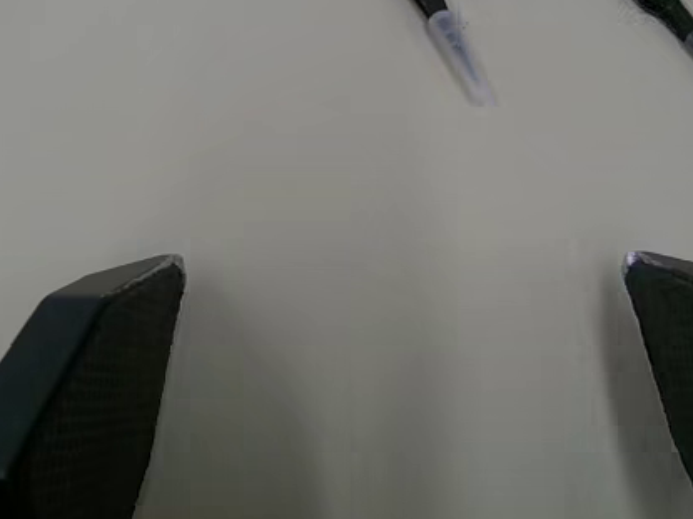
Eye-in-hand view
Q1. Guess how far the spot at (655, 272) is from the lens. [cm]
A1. 8.9 cm

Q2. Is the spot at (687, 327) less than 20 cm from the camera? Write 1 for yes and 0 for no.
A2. 1

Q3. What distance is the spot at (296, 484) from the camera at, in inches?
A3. 3.6 in

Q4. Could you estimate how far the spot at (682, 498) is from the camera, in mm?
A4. 90 mm

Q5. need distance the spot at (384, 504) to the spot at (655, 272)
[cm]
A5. 4.8 cm

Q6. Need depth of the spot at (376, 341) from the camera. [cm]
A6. 10.1 cm

